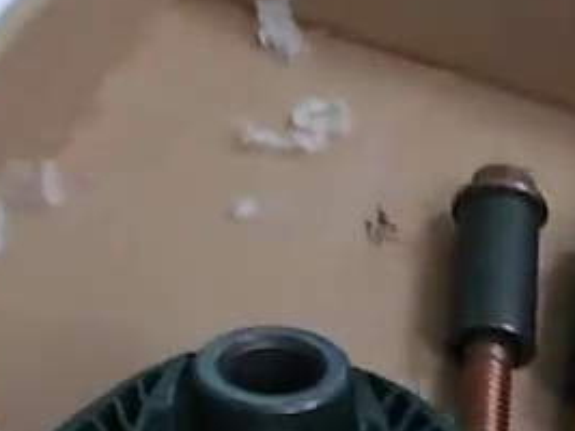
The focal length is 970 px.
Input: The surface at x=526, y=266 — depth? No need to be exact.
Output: About 223 mm
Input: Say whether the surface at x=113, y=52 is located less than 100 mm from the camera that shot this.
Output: No
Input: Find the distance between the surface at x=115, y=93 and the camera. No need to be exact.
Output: About 271 mm
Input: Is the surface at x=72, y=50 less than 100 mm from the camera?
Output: No
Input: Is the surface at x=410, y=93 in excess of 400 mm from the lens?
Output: No
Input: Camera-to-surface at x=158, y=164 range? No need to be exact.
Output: About 257 mm
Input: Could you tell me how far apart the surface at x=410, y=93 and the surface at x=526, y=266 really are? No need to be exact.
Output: About 76 mm
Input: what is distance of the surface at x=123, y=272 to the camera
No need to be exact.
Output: About 235 mm
